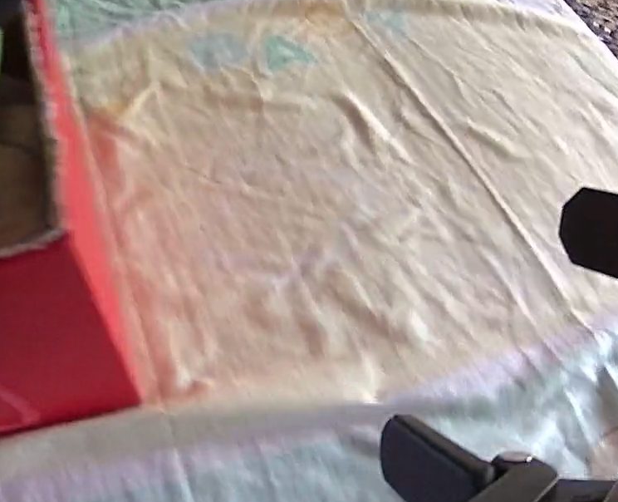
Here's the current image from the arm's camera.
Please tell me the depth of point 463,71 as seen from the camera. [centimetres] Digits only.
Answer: 40.2
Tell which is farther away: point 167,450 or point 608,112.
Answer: point 608,112
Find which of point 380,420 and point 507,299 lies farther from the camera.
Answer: point 507,299
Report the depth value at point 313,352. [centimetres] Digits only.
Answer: 28.1
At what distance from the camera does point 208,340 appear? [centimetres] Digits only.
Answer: 28.1
